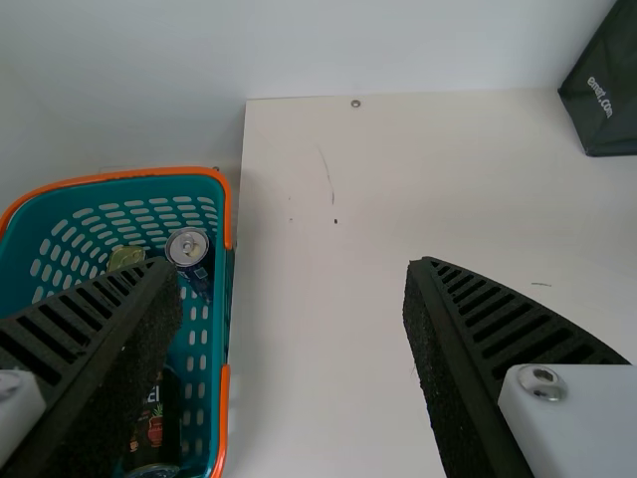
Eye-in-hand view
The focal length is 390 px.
what is distance between point [327, 456] and the bottle at pixel [159, 418]
[A] 4.2 inches
[B] 2.1 inches
[C] 16.7 inches
[D] 8.3 inches
D
Next: point [487, 411] or the bottle at pixel [159, 418], which is closer to the camera?
[A] the bottle at pixel [159, 418]
[B] point [487, 411]
B
farther from camera: point [632, 274] or point [420, 437]?
[A] point [632, 274]
[B] point [420, 437]
A
between point [71, 392] and point [605, 271] which is further from camera
[A] point [605, 271]
[B] point [71, 392]
A
Depth to point [327, 456], please.
[A] 10.2 inches
[B] 15.0 inches
[C] 22.1 inches
B
Camera-to-point [603, 153] range?
[A] 20.8 inches
[B] 176.0 inches
[C] 86.4 inches
[D] 42.4 inches
A
Estimate the distance that separates point [632, 274] and point [71, 392].
[A] 22.3 inches
[B] 6.8 inches
[C] 12.3 inches
[D] 40.4 inches
A
